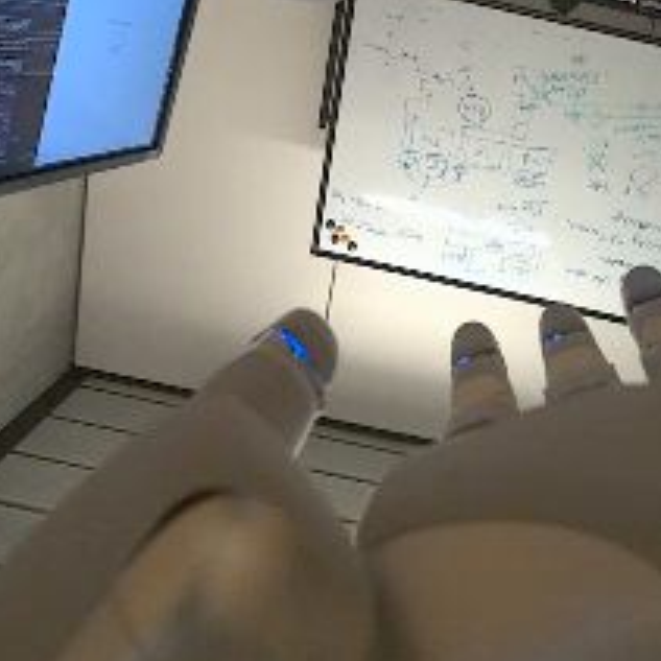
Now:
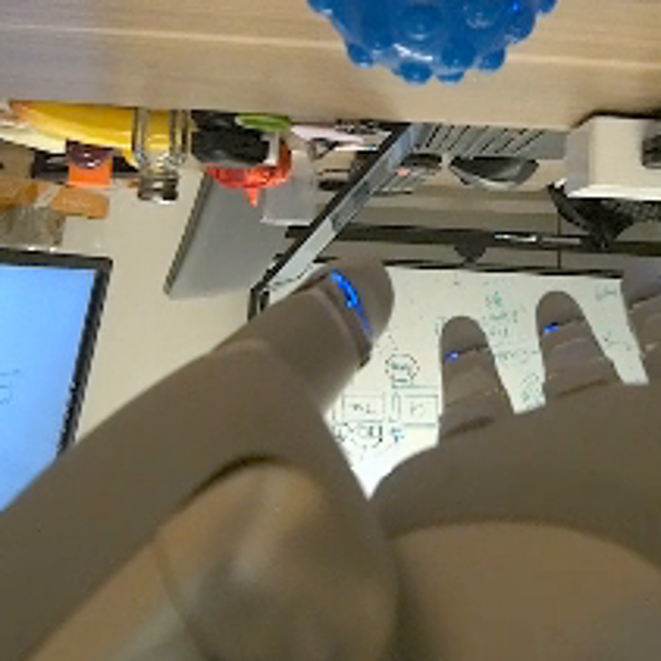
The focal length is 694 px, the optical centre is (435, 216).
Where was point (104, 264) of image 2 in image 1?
out of view
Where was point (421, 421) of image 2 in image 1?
[485, 163]
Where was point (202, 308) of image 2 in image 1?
[291, 11]
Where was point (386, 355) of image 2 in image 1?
[461, 94]
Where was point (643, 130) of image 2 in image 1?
out of view
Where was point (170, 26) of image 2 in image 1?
out of view
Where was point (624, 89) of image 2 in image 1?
out of view
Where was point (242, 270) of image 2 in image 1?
out of view
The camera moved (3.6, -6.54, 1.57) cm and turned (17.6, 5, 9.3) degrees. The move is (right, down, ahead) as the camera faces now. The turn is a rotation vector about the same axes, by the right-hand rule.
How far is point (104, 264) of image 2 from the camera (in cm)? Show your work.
In image 1: out of view, so can't triangulate
Estimated depth ≈ 112.9 cm
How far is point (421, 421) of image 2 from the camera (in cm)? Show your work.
In image 1: (485, 163)
Lens distortion: small, but non-square pixels can throw off triangulation
Estimated depth ≈ 197.2 cm
